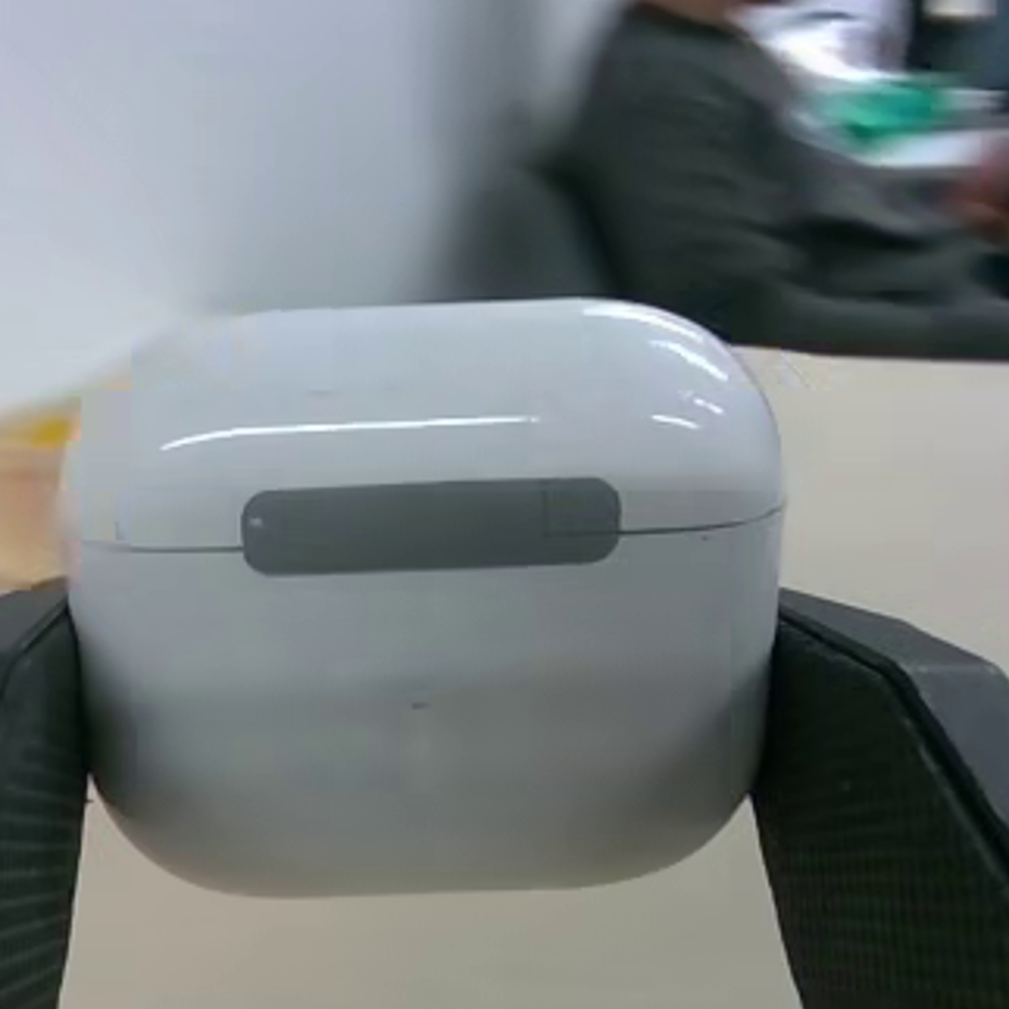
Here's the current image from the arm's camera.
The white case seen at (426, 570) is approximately 1.9 inches in width.
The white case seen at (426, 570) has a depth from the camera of 3.2 inches.
